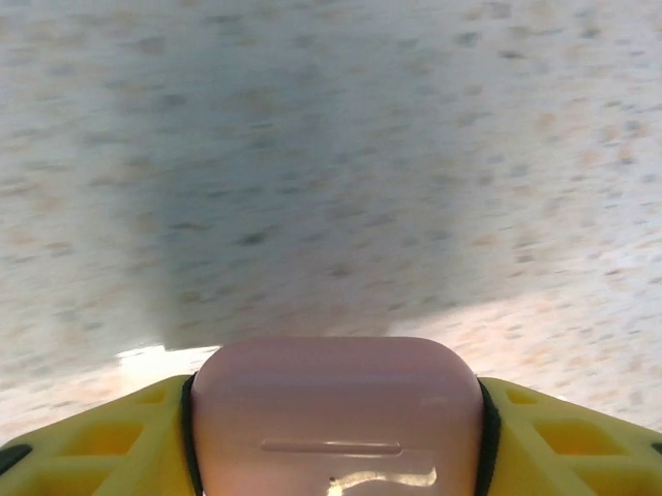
From the camera, how far is the surface at (x=404, y=357)? Roughly is fine.
3 inches
Hey, which is nearer the camera, the surface at (x=531, y=451) or the surface at (x=204, y=137)?
the surface at (x=531, y=451)
Figure out whether the surface at (x=391, y=401) or the surface at (x=537, y=98) is nearer the camera.
the surface at (x=391, y=401)
